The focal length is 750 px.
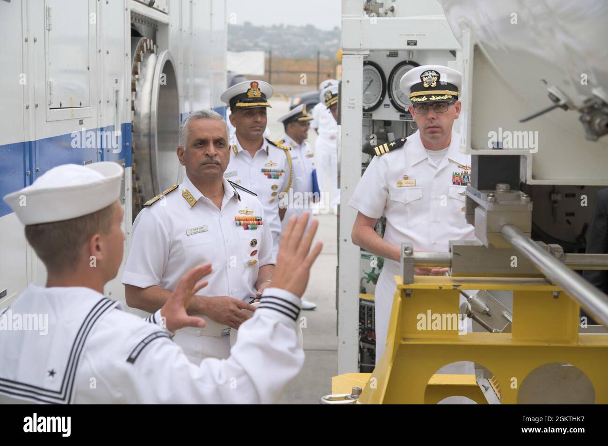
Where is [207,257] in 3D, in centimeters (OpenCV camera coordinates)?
(-34, 12, 267)

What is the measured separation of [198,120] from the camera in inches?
112

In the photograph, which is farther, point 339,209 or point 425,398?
point 339,209

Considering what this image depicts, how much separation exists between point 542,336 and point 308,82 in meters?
35.5

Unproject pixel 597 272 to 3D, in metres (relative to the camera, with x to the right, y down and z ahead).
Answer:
(1.22, 0.21, 3.14)

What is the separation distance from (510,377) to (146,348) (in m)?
0.95

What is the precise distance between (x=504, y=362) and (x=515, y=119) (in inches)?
23.7

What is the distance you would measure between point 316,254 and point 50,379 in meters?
0.56

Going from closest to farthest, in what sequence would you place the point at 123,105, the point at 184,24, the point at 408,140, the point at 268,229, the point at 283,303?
1. the point at 283,303
2. the point at 268,229
3. the point at 408,140
4. the point at 123,105
5. the point at 184,24

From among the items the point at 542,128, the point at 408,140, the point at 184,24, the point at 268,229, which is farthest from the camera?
the point at 184,24

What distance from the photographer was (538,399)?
197 centimetres

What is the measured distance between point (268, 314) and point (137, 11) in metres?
3.31

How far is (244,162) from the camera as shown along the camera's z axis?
506cm

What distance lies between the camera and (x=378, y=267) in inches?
180

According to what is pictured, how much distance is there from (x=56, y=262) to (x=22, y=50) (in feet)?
4.30

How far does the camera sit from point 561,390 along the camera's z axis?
6.51 feet

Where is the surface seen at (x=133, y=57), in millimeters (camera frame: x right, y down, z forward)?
(-1022, -997, 4527)

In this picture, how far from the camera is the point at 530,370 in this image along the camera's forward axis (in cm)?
188

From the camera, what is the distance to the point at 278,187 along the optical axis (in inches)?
202

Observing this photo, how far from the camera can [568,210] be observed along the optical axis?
3502 millimetres

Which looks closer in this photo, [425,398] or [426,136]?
[425,398]

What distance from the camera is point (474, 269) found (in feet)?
6.42

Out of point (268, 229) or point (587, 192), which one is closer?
point (268, 229)
